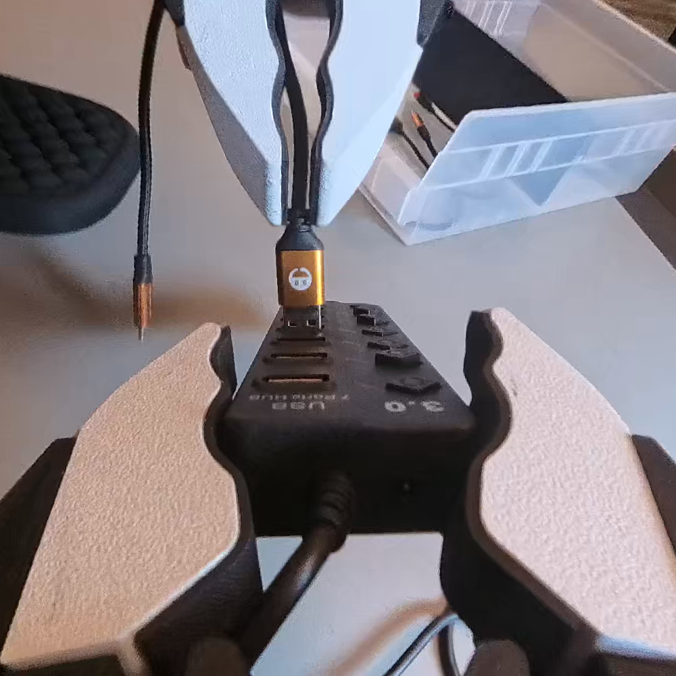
Question: For the log: distance between the surface at (558, 334) and the black hub at (340, 413)? (Unit: millimeters) Just the number.
Answer: 291

Question: I'd like to know the distance between the surface at (468, 544) and the surface at (13, 220). (Unit: millimeters) Just the number.
Answer: 313

Question: The surface at (13, 220) closer than 200 mm to the lens?
Answer: no

Question: Does the camera see the surface at (8, 101) at a greater distance than the black hub at (340, 413)?
Answer: yes

Question: Find the distance between the surface at (558, 334) and the camera. (Unit: millimeters) Just the number.
Answer: 347

Question: I want to know how far the surface at (511, 126) is from the camera. (Unit: millimeters) Just the number.
Answer: 316

Question: Measure the straight-line distance from the surface at (511, 126) to the surface at (8, 101). (Unit: millimeters) Just the number.
Answer: 308

Question: Of the surface at (225, 56) and the surface at (343, 525), which one is farther from the camera?
Answer: surface at (225, 56)

